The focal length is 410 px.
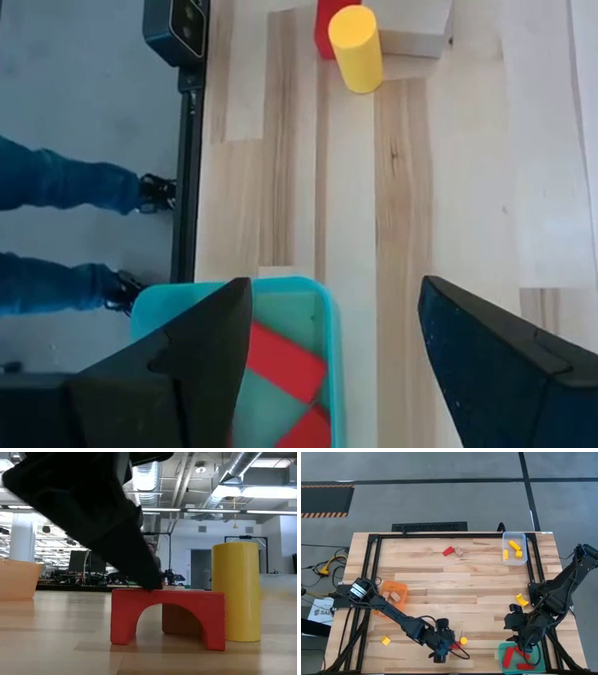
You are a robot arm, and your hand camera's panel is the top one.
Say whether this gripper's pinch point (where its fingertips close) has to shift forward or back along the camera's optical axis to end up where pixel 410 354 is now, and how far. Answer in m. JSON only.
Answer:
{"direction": "forward", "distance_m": 0.157}

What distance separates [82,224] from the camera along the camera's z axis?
1415 mm

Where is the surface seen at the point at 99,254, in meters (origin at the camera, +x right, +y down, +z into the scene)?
(-0.684, 0.105, 1.377)

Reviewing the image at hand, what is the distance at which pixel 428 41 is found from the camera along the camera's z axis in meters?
0.279

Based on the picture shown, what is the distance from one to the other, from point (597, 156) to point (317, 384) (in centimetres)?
23.4

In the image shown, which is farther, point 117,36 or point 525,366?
point 117,36

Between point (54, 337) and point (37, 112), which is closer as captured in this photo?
point (54, 337)

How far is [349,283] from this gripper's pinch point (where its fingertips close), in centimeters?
17.9

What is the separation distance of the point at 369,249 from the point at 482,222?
7.7cm

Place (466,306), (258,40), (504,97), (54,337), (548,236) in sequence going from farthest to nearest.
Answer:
1. (54,337)
2. (258,40)
3. (504,97)
4. (548,236)
5. (466,306)

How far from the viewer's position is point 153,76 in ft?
4.814

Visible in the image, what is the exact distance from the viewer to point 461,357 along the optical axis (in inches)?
3.22

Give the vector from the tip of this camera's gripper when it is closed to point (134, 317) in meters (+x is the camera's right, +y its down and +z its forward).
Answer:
(-0.113, 0.039, 0.141)

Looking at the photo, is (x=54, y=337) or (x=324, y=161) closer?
(x=324, y=161)

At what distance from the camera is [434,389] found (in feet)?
0.847

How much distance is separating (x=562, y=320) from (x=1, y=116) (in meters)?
2.037

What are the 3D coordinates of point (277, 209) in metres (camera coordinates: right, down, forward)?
(-0.017, -0.011, 0.309)

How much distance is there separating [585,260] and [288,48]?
0.263m

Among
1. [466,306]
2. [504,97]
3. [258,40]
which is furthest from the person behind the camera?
[258,40]

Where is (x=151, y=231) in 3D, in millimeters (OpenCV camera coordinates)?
(-490, 23, 1334)

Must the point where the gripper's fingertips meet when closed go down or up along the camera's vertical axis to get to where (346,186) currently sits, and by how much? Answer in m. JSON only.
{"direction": "up", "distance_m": 0.048}

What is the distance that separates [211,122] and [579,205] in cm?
27.5

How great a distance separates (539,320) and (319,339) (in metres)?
0.141

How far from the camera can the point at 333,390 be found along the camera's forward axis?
0.243 m

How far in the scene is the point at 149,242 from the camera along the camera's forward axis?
1.330 metres

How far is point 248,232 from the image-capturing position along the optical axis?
312mm

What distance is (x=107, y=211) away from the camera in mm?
1392
